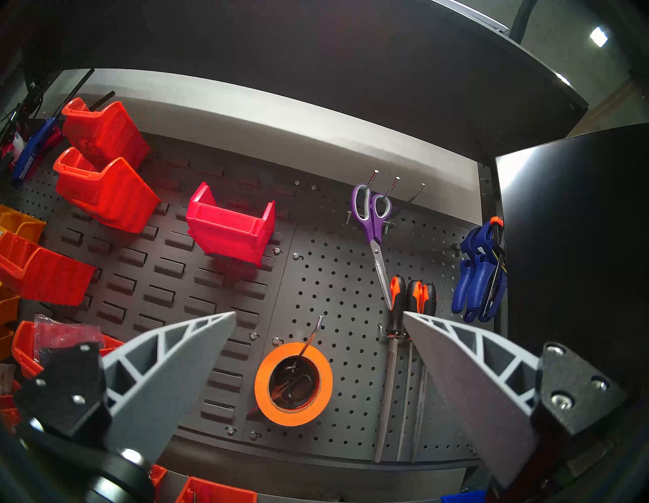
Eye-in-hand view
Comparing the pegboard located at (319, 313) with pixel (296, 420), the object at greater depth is the pegboard located at (319, 313).
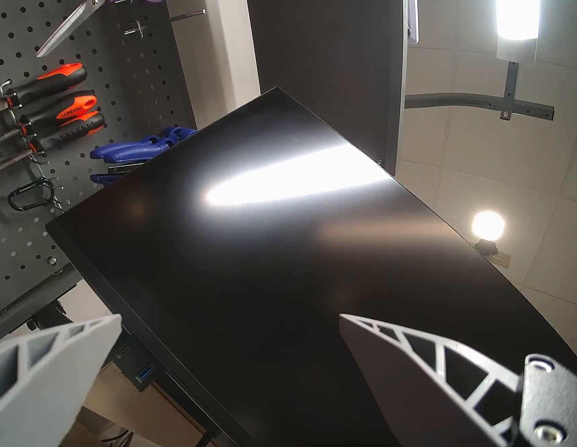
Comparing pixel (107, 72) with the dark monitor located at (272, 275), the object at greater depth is pixel (107, 72).
